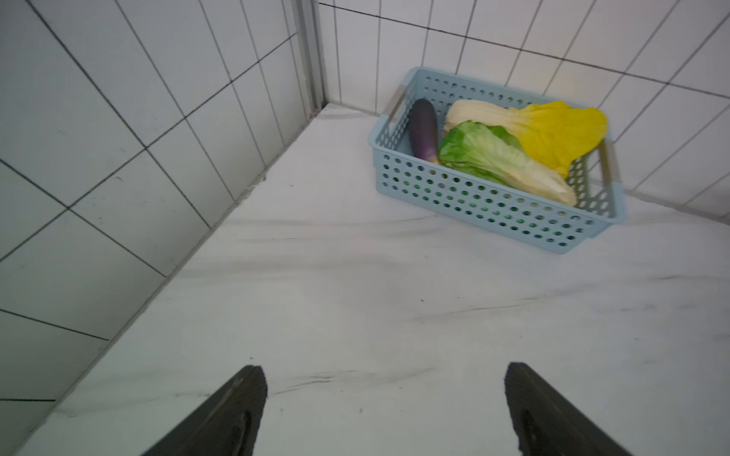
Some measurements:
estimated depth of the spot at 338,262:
31.1 centimeters.
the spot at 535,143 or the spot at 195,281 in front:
The spot at 195,281.
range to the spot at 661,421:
24.0 centimeters.
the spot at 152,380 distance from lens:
23.8 centimeters.
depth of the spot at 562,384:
25.2 centimeters.
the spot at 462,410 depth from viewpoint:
23.8 centimeters.
